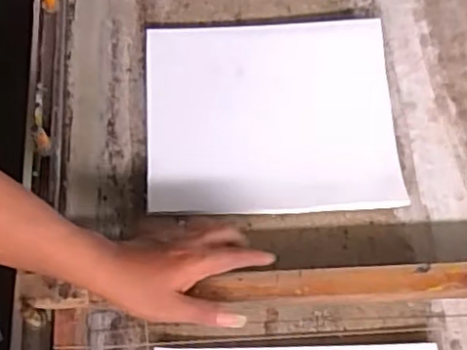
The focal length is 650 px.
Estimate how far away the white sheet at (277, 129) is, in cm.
74.4
